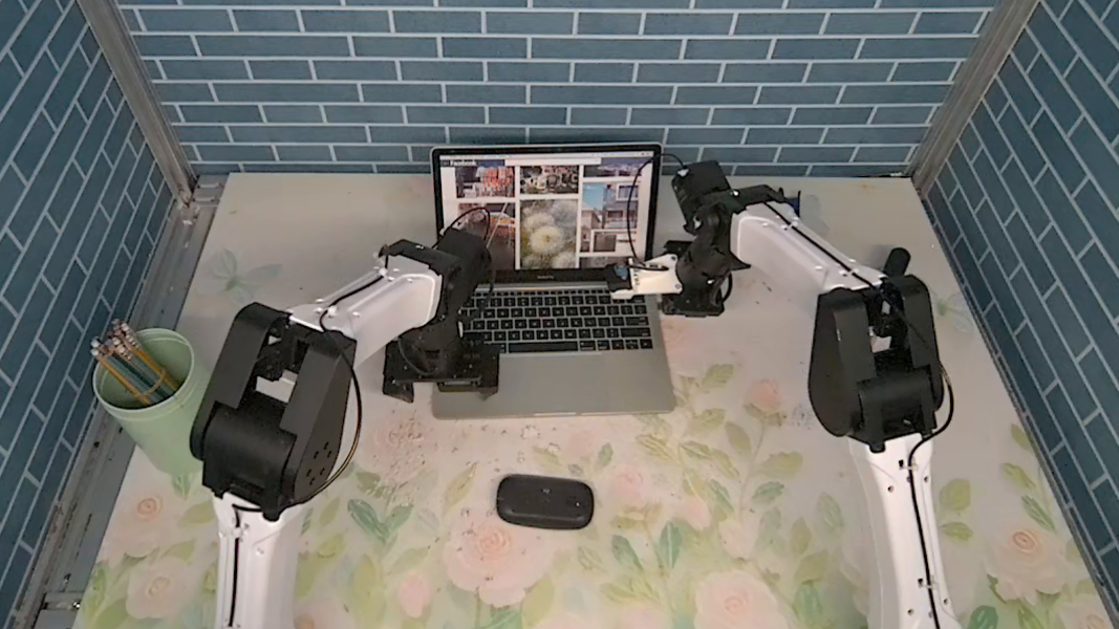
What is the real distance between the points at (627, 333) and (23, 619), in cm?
77.9
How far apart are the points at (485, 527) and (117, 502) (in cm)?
42.9
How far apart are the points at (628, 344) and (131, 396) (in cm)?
60.2
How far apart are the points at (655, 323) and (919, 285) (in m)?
0.434
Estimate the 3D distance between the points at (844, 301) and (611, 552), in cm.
40.9
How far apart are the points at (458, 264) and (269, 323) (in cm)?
24.1
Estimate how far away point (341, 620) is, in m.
0.822
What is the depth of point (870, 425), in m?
0.647
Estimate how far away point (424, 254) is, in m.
0.767
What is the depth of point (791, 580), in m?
0.848
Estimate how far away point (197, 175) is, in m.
1.268
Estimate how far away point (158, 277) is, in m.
1.173
